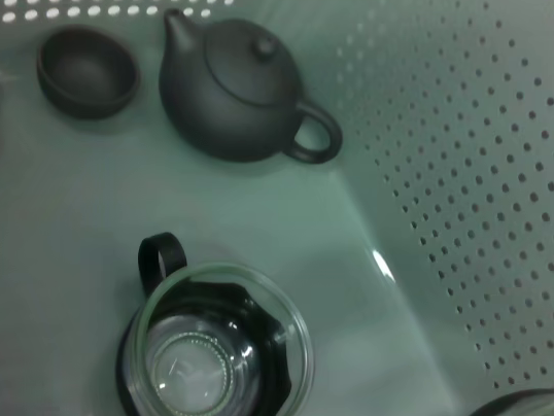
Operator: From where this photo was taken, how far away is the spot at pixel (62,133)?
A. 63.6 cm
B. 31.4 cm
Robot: B
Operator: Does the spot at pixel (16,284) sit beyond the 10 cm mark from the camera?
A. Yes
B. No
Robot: A
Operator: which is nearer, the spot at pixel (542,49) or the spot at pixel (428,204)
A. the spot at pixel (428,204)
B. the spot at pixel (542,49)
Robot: B
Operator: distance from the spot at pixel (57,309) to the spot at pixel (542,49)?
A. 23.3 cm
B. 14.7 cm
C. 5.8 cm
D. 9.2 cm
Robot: A
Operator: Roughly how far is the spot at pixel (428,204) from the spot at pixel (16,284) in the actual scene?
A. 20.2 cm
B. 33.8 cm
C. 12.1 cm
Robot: A
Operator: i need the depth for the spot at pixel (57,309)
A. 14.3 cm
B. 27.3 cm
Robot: B
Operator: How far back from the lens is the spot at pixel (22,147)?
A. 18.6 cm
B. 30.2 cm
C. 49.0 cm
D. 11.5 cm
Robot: B
